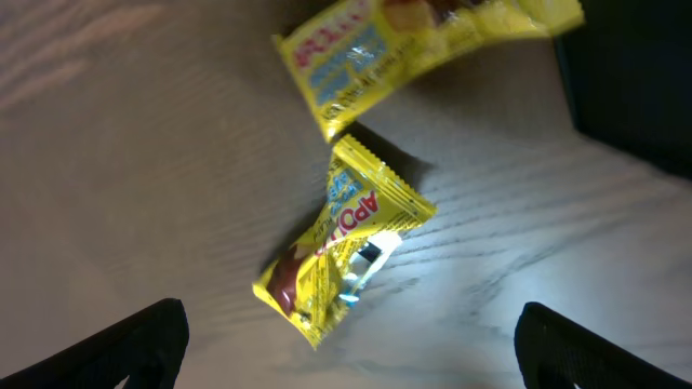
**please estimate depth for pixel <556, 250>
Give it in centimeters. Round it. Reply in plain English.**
Pixel <556, 250> lies at roughly 17 cm from the camera.

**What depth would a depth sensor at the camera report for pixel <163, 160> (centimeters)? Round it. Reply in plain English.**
In camera coordinates, pixel <163, 160> has a depth of 20 cm.

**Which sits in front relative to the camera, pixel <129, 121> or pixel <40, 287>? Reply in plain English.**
The nearer to the camera, of pixel <129, 121> and pixel <40, 287>, is pixel <129, 121>.

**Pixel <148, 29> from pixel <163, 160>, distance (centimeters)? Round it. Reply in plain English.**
The Euclidean distance from pixel <148, 29> to pixel <163, 160> measures 7 cm.

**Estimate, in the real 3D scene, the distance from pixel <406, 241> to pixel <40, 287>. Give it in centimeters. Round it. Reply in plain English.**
As the crow flies, pixel <406, 241> to pixel <40, 287> is 28 cm.

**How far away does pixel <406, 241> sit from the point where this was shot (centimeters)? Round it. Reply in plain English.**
From where the picture was taken, pixel <406, 241> is about 19 cm away.

